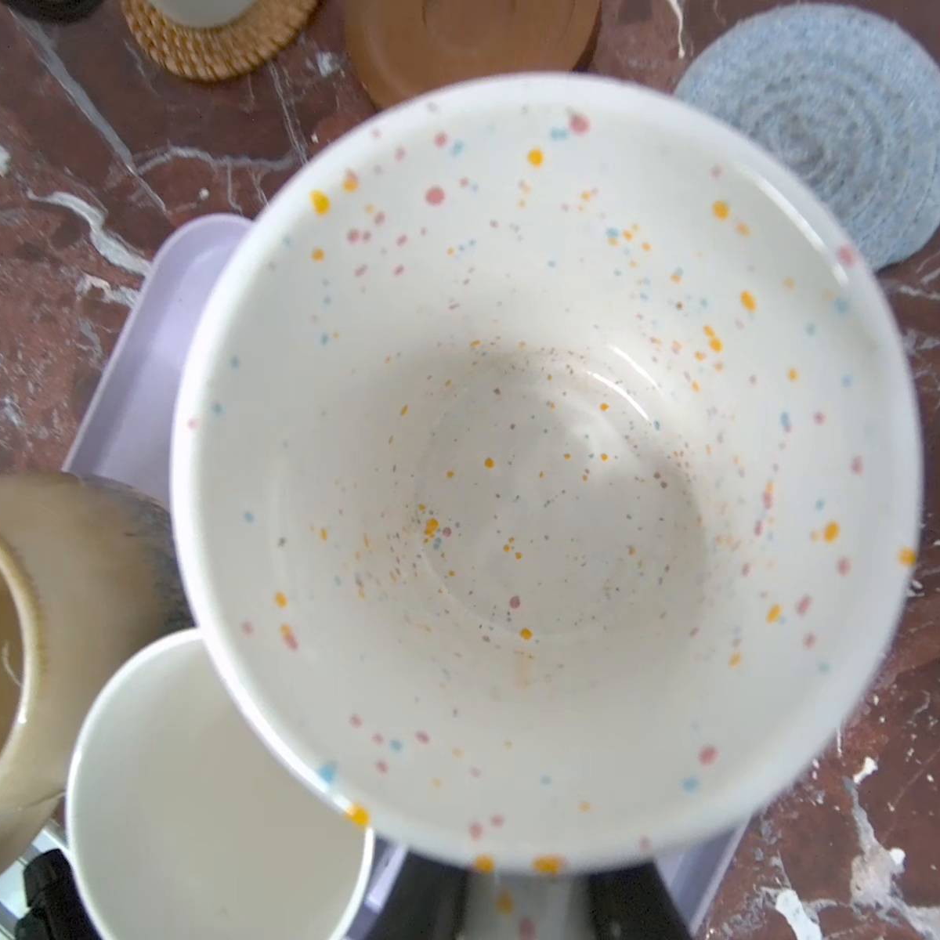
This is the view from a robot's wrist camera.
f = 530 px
[request] Can I get the width of the speckled white mug near (547, 461) in cm?
[reply] 9.0
[request] Which object, the grey-blue woven coaster near (814, 76) or the speckled white mug near (547, 461), has more distance to the camera?
[reply] grey-blue woven coaster
[request] What depth would a depth sensor at the camera report for the golden rattan coaster near (218, 53) in cm?
[reply] 24.4
[request] Work out how far the amber-brown coaster near (417, 44) is from the camera's viewpoint. Give it in cm.
[reply] 22.6
